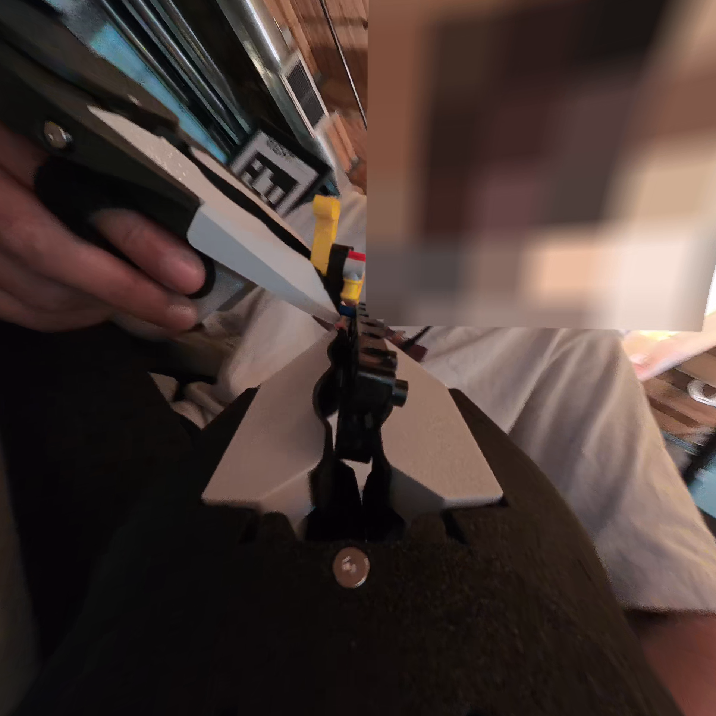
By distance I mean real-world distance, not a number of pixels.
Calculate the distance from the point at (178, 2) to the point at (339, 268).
6.316 meters
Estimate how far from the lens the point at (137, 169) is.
0.090 meters
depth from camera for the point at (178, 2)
3.868 meters
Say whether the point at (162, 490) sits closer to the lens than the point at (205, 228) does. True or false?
true
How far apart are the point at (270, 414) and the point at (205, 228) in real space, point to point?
0.068 meters
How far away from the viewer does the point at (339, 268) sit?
0.130 meters
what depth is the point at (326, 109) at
3.588 meters
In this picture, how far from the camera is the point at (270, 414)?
0.085 meters
